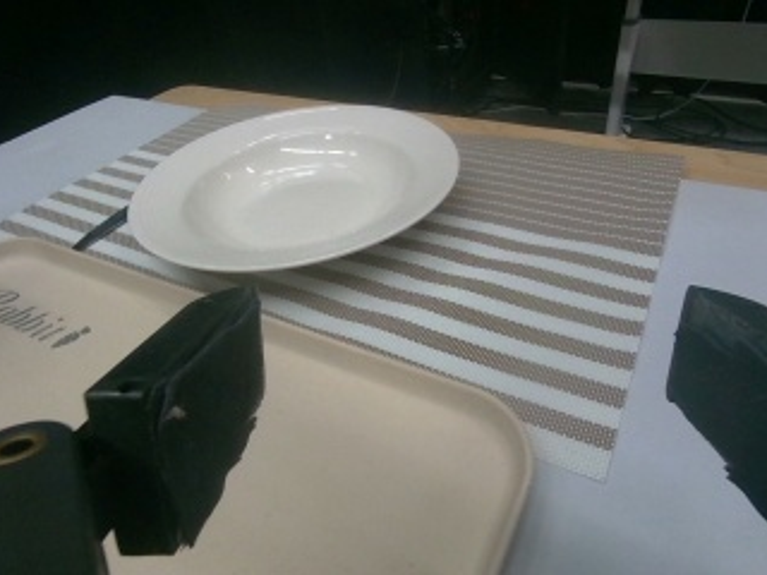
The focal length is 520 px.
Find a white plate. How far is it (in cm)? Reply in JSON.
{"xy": [293, 188], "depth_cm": 38.3}
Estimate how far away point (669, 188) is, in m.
0.354
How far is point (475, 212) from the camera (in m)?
0.351
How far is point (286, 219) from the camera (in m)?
0.351
